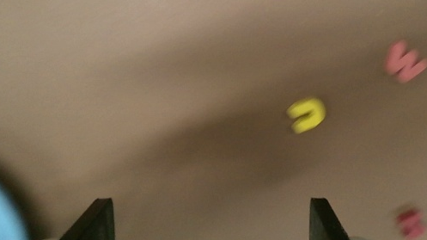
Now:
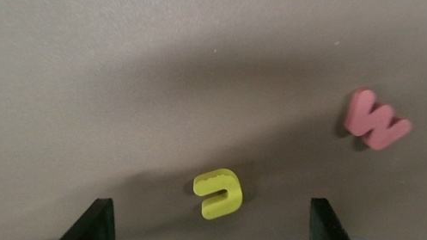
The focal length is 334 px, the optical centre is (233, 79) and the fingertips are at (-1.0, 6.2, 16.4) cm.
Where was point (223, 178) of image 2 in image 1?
[309, 104]
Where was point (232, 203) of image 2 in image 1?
[314, 121]
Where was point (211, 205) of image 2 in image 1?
[300, 123]
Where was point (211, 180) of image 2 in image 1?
[301, 106]
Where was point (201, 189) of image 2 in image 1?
[295, 113]
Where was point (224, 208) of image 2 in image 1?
[309, 125]
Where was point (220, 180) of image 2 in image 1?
[307, 106]
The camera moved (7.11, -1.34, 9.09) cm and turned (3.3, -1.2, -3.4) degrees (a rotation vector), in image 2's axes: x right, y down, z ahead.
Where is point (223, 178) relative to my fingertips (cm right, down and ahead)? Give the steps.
In image 1: (309, 104)
Lens distortion: small
Corrected for the turn = (309, 104) rotated by (-3.3, 1.2, 3.4) degrees = (315, 128)
Parallax in x = 315 - 223 = 92 px
Pixels from centre = 315 - 233 = 82 px
Depth = (focal length * move right - pixels from centre * move ahead) / parallax = (334 * 7.11 - 82 * 9.09) / 92 = (2374.74 - 745.38) / 92 = 1629.36 / 92 = 17.7 cm
Right of the camera = (x - centre x) * depth / focal length = (223 - 233) * 17.7 / 334 = -0.5 cm
Down from the camera = (y - centre y) * depth / focal length = (178 - 79) * 17.7 / 334 = 5.2 cm
From the fingertips = (right, down, depth) - fingertips = (-0.5, 5.2, 17.7) - (-1.0, 6.2, 16.4) = (0.5, -1.0, 1.3) cm
Between the fingers? maybe
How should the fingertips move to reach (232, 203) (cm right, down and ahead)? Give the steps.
In image 1: (314, 121)
Lens distortion: small
Corrected for the turn = (314, 121) rotated by (-3.3, 1.2, 3.4) degrees = (319, 146)
Parallax in x = 319 - 232 = 87 px
Pixels from centre = 319 - 233 = 86 px
Depth = (focal length * move right - pixels from centre * move ahead) / parallax = (334 * 7.11 - 86 * 9.09) / 87 = (2374.74 - 781.74) / 87 = 1593 / 87 = 18.3 cm
Right of the camera = (x - centre x) * depth / focal length = (232 - 233) * 18.3 / 334 = -0.1 cm
Down from the camera = (y - centre y) * depth / focal length = (203 - 79) * 18.3 / 334 = 6.8 cm
From the fingertips = (right, down, depth) - fingertips = (-0.1, 6.8, 18.3) - (-1.0, 6.2, 16.4) = (0.9, 0.6, 1.9) cm
Between the fingers? no
